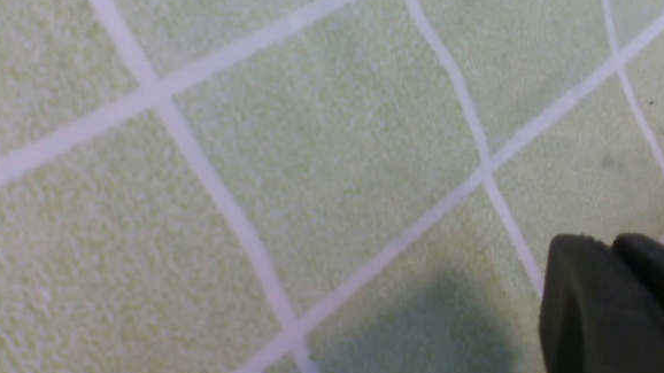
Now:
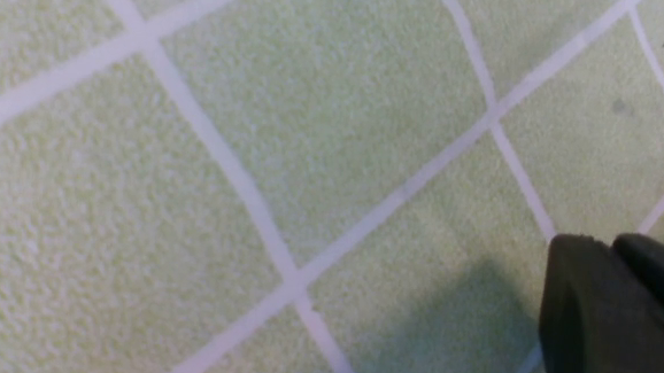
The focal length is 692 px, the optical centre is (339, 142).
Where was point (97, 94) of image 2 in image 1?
[111, 148]
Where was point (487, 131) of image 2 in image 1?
[480, 185]
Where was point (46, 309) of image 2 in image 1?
[55, 356]
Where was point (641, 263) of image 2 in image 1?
on the gripper
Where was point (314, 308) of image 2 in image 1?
[311, 357]
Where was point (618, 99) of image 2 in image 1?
[607, 154]
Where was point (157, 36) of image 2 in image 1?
[170, 93]
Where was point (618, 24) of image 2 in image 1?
[607, 83]
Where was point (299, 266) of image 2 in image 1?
[298, 316]
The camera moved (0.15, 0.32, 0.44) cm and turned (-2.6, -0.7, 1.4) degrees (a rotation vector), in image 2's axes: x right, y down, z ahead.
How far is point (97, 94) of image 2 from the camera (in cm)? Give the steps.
Match in image 1: (111, 148)
Lens distortion: small
Without the rotation = (111, 148) rotated by (2.6, 0.7, -1.4) degrees = (120, 122)
Disparity in y = 122 - 94 = 28 px
Pixels from centre = 122 - 142 = -20 px
Depth = (focal length * move down - pixels from centre * move ahead) / disparity = (692 * 0.32 - (-20) * 0.44) / 28 = (221.44 - (-8.8)) / 28 = 230.24 / 28 = 8.2 cm
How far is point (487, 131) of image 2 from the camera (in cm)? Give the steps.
Match in image 1: (480, 185)
Lens distortion: small
Without the rotation = (480, 185) rotated by (2.6, 0.7, -1.4) degrees = (489, 150)
Disparity in y = 150 - 131 = 19 px
Pixels from centre = 150 - 142 = 8 px
Depth = (focal length * move down - pixels from centre * move ahead) / disparity = (692 * 0.32 - 8 * 0.44) / 19 = (221.44 - 3.52) / 19 = 217.92 / 19 = 11.5 cm
